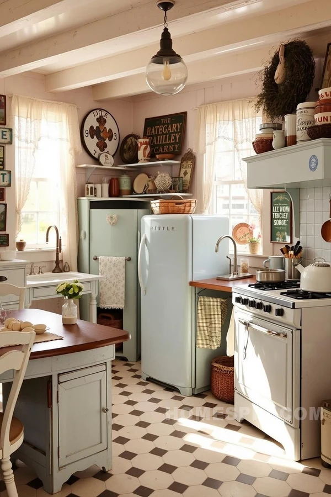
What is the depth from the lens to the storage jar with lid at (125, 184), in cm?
579.7
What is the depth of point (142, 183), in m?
5.809
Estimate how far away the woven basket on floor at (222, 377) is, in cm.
406.6
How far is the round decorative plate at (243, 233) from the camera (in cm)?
490.6
